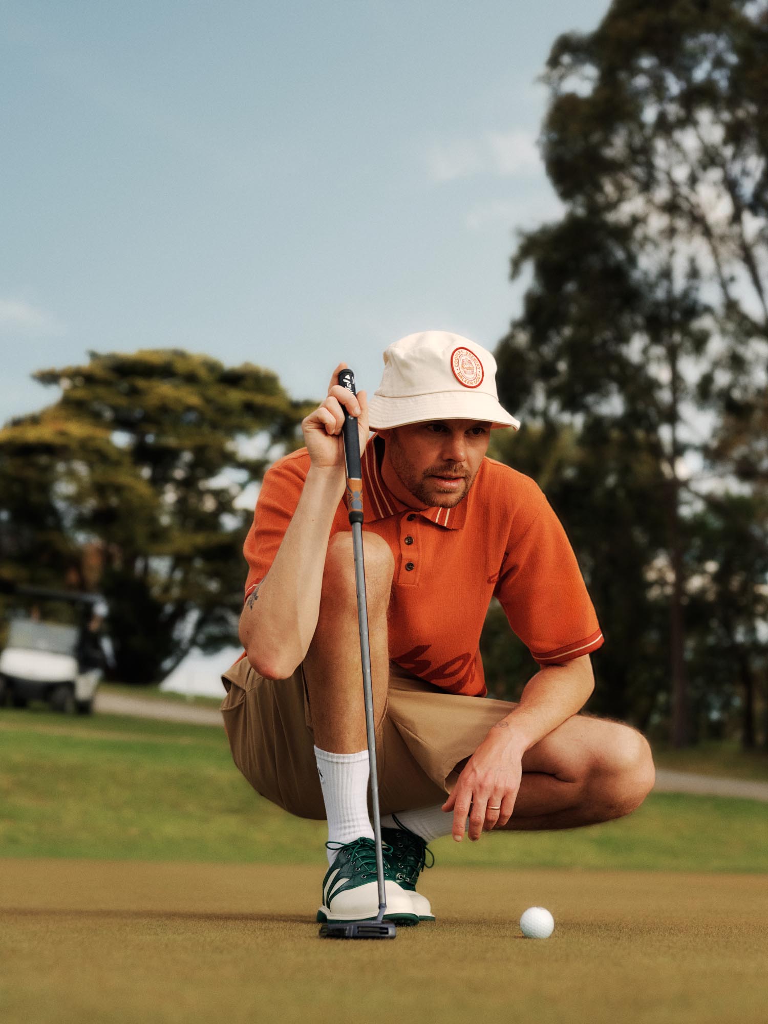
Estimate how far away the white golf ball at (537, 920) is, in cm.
297.3
